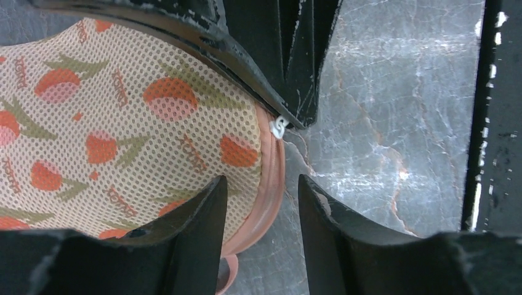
### Find the left/right offset of the bag at pixel column 127, row 124 relative to the tips of the gripper. Round it. Spell it out.
Three inches left.

### What about the pink strap at pixel column 234, row 262, within 7 inches of the jaw tips? Return a boolean.
True

### What distance separates the bag at pixel column 127, row 124 from the camera? Round it. Spell it out.
Six inches.

